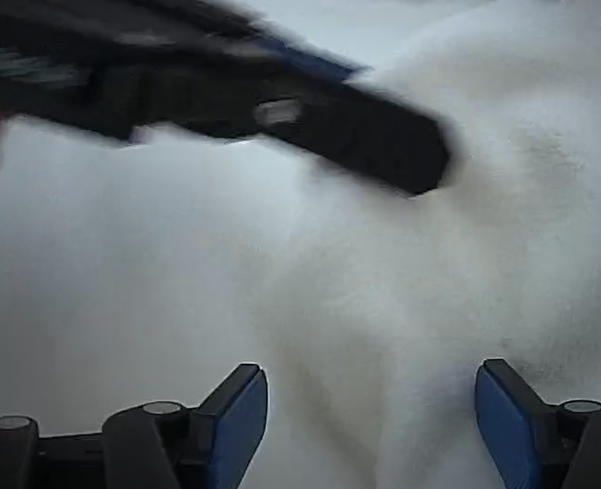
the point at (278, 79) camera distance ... 5 inches
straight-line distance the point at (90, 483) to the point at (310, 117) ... 3 inches
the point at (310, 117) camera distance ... 5 inches
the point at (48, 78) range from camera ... 5 inches
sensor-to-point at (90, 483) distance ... 4 inches
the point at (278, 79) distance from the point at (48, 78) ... 2 inches
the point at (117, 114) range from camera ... 5 inches
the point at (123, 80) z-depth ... 5 inches
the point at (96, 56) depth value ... 5 inches
